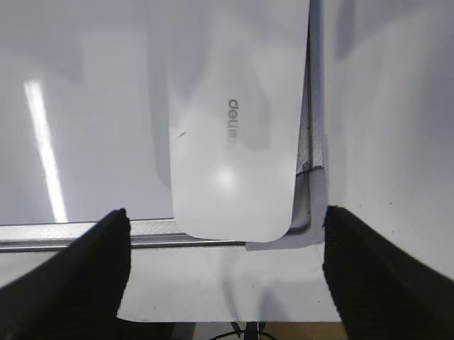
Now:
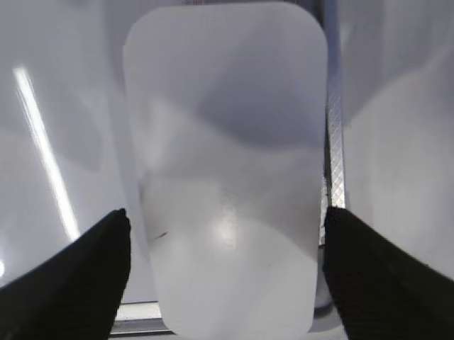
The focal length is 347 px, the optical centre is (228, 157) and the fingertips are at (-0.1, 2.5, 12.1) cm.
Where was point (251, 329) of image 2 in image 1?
[243, 226]
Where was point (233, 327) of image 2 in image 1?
[230, 223]
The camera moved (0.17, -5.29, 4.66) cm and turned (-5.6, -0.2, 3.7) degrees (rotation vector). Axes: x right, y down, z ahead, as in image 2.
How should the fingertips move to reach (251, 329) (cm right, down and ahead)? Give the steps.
Match in image 1: (243, 226)
Lens distortion: small
Without the rotation = (243, 226) rotated by (5.6, 0.2, -3.7) degrees = (247, 190)
Parallax in y = 190 - 329 = -139 px
Pixels from centre = 190 - 157 = 33 px
Depth = (focal length * move down - pixels from centre * move ahead) / parallax = (347 * (-5.29) - 33 * 4.66) / (-139) = (-1835.63 - 153.78) / (-139) = -1989.41 / (-139) = 14.3 cm
Right of the camera = (x - centre x) * depth / focal length = (251 - 228) * 14.3 / 347 = 0.9 cm
Down from the camera = (y - centre y) * depth / focal length = (329 - 157) * 14.3 / 347 = 7.1 cm
From the fingertips = (right, down, depth) - fingertips = (0.9, 7.1, 14.3) - (-0.1, 2.5, 12.1) = (1.0, 4.6, 2.2) cm
Would closing now pinch that exact spot? no
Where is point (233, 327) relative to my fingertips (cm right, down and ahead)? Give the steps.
Match in image 1: (230, 223)
Lens distortion: small
Without the rotation = (230, 223) rotated by (5.6, 0.2, -3.7) degrees = (234, 188)
Parallax in y = 188 - 327 = -139 px
Pixels from centre = 188 - 157 = 31 px
Depth = (focal length * move down - pixels from centre * move ahead) / parallax = (347 * (-5.29) - 31 * 4.66) / (-139) = (-1835.63 - 144.46) / (-139) = -1980.09 / (-139) = 14.2 cm
Right of the camera = (x - centre x) * depth / focal length = (233 - 228) * 14.2 / 347 = 0.2 cm
Down from the camera = (y - centre y) * depth / focal length = (327 - 157) * 14.2 / 347 = 7.0 cm
From the fingertips = (right, down, depth) - fingertips = (0.2, 7.0, 14.2) - (-0.1, 2.5, 12.1) = (0.3, 4.5, 2.1) cm
Would closing now pinch that exact spot? no
